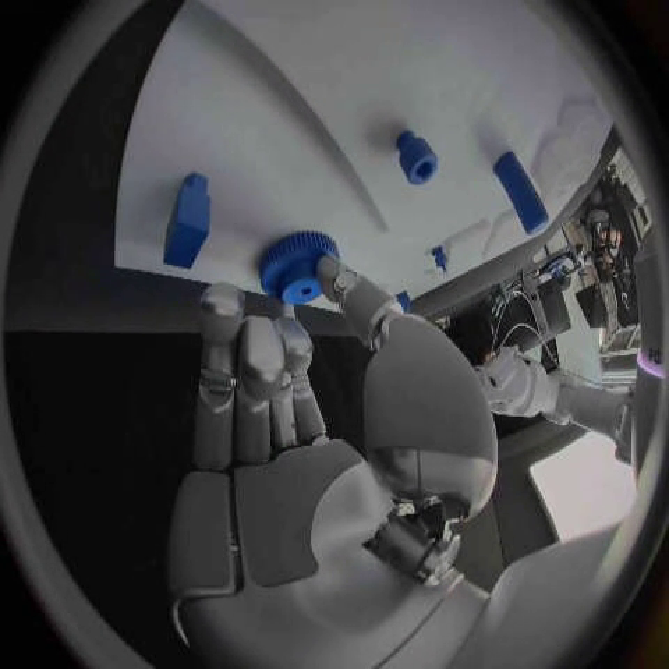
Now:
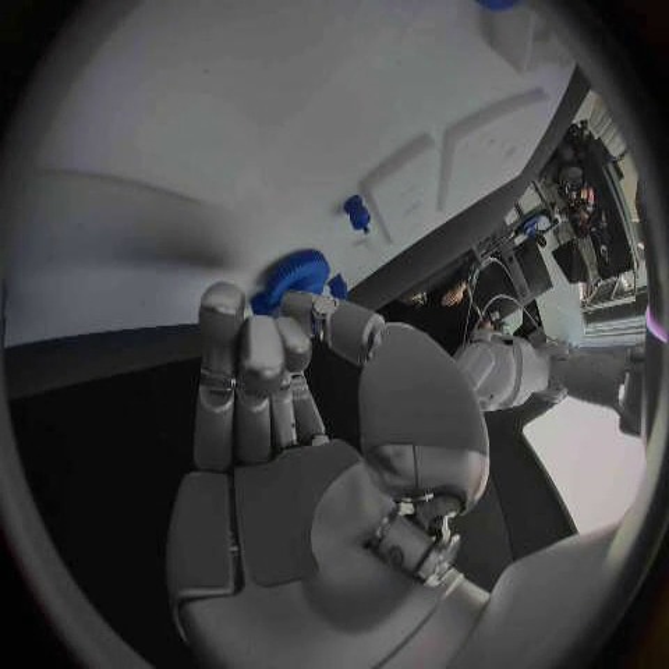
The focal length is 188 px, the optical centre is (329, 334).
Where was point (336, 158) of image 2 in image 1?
[440, 228]
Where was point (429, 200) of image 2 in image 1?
[476, 250]
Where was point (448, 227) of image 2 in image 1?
[482, 266]
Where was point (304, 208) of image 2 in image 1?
[413, 248]
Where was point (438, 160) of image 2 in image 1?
[487, 231]
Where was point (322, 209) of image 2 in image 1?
[420, 250]
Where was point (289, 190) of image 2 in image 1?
[413, 238]
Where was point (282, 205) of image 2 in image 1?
[405, 245]
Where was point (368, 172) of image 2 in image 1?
[450, 235]
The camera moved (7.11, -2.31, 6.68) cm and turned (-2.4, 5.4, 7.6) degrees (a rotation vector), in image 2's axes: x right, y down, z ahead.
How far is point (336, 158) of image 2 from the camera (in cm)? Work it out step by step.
Match in image 1: (440, 228)
Lens distortion: too large to triangulate
Depth by eye ~ 7.9 cm
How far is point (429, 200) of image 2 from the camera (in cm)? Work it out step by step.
Match in image 1: (476, 250)
Lens distortion: too large to triangulate
Depth by eye ~ 14.1 cm
